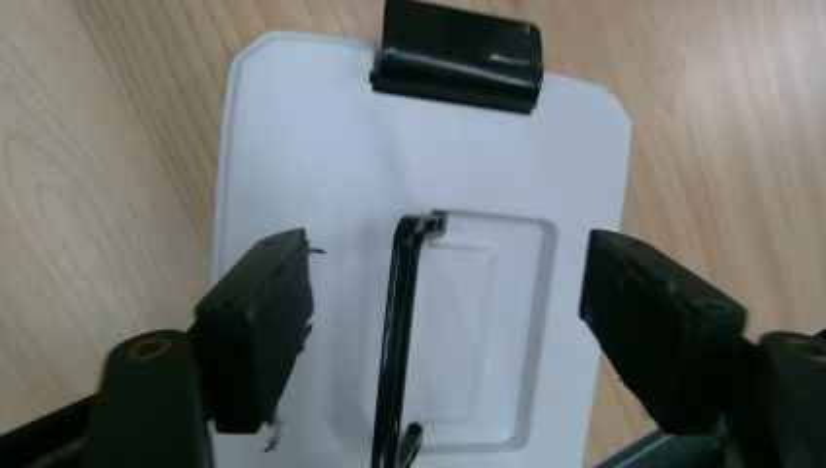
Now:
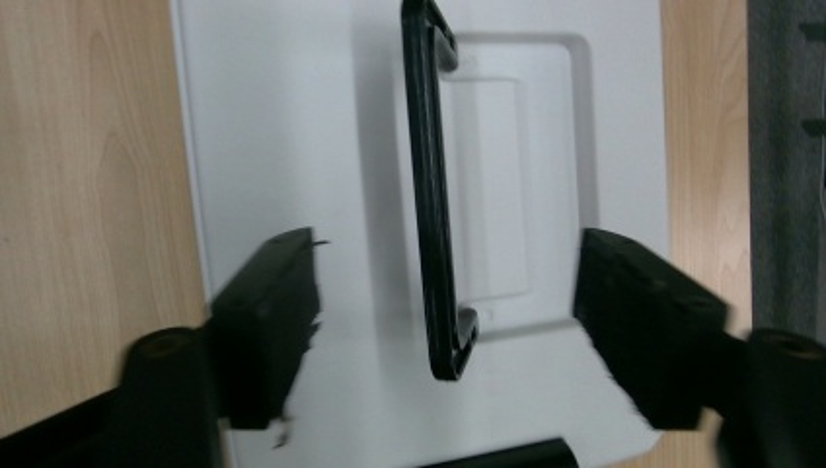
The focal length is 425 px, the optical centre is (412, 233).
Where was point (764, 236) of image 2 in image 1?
out of view
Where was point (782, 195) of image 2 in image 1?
out of view
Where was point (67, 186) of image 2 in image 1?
out of view
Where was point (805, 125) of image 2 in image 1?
out of view
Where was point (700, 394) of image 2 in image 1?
on the gripper
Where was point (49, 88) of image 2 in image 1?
out of view
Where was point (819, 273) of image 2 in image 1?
out of view
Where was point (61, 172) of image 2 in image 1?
out of view
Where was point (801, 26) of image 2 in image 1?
out of view
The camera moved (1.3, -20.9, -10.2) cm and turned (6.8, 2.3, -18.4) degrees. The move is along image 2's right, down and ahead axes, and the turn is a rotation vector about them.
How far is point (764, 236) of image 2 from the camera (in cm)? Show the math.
Same point in image 1: out of view, so can't triangulate
Depth ~ 111.7 cm
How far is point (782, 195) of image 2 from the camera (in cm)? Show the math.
Same point in image 1: out of view, so can't triangulate
Depth ~ 112.1 cm
